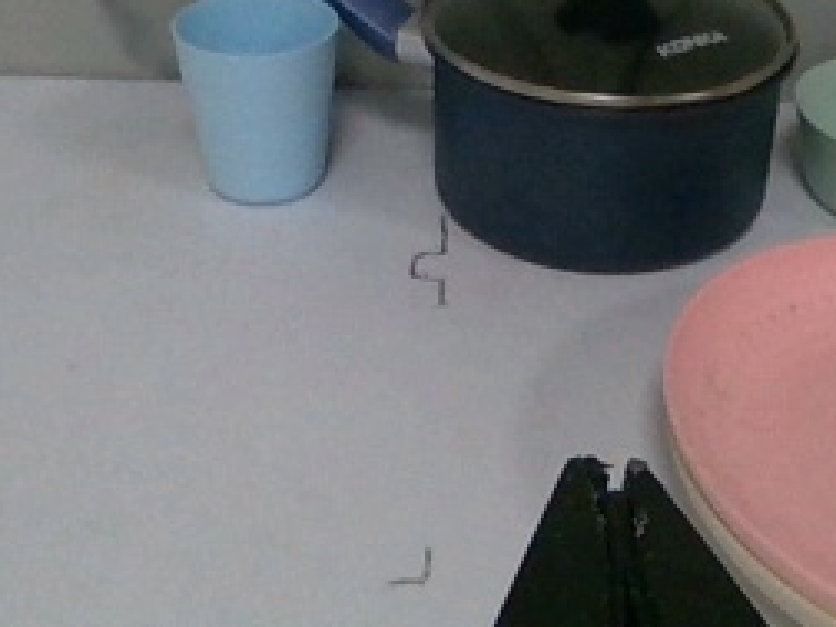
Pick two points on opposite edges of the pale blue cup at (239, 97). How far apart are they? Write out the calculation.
Real size ≈ 6.2 cm
Opposite edges: (190, 97), (330, 97)
Apparent size = 330 - 190 = 140 px
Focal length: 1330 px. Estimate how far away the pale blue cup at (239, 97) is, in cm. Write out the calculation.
Distance = focal length * real size / apparent size = 1330 * 6.2 / 140 = 58.9 cm
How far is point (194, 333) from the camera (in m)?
0.541
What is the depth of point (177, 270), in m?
0.579
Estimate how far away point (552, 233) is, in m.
0.572
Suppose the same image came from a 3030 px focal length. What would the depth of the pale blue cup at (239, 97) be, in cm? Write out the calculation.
Distance = focal length * real size / apparent size = 3030 * 6.2 / 140 = 134.2 cm
